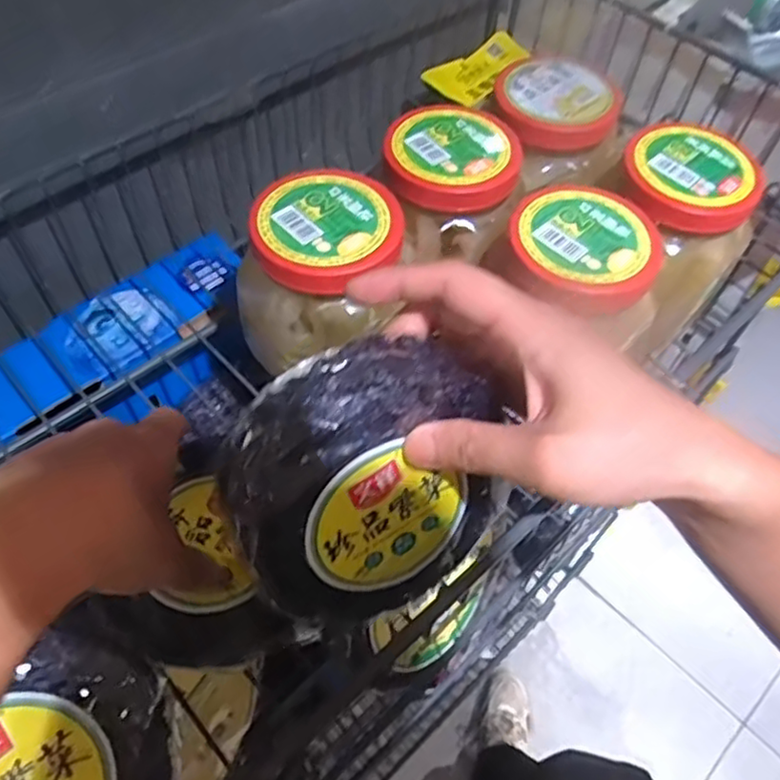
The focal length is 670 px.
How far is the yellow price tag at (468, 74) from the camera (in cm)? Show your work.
Edges: (442, 97), (508, 33)
True size ≈ 9.5 cm
Size in the image = √((508 − 442)² + (97 − 33)²) = 92 px
Distance from the camera = focal length × true size / size in the image = 670 × 9.5 / 92 = 69.2 cm
